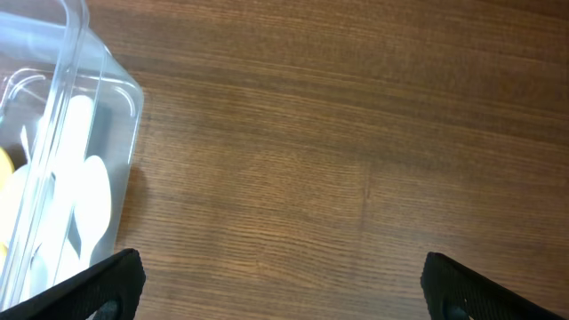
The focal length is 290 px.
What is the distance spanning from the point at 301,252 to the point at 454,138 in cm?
15.8

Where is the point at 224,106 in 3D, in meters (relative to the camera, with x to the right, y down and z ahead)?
(-0.046, -0.043, 0.234)

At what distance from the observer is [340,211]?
8.92 inches

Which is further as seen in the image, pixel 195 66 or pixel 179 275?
pixel 195 66

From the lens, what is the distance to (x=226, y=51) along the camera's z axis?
241mm

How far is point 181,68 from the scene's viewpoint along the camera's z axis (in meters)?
0.237

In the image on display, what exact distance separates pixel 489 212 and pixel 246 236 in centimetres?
19.6

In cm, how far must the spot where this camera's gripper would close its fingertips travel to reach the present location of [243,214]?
13.2

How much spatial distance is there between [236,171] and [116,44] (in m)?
0.146

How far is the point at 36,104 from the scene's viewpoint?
225 mm

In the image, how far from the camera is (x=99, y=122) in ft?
0.738

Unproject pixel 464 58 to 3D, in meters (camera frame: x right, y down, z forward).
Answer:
(0.160, -0.088, 0.250)

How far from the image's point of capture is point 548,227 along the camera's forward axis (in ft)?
0.764

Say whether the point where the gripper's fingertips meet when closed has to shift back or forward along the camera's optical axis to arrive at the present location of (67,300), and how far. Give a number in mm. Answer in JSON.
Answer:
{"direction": "back", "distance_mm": 32}

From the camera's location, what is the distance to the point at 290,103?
237 mm

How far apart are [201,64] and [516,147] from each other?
27.4 cm

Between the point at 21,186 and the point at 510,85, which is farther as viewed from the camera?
the point at 510,85

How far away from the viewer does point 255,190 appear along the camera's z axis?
226mm

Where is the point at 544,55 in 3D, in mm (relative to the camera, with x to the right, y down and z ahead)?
(234, -92, 255)

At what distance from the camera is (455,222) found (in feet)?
0.753

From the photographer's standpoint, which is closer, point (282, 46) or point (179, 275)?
point (179, 275)

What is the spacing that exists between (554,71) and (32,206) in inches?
15.16

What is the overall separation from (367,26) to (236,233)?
8.14 inches

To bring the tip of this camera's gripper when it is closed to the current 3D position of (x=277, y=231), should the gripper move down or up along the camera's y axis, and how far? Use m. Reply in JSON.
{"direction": "down", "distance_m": 0.021}

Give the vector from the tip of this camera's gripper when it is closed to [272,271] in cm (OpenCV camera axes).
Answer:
(-0.7, 5.0, 12.3)
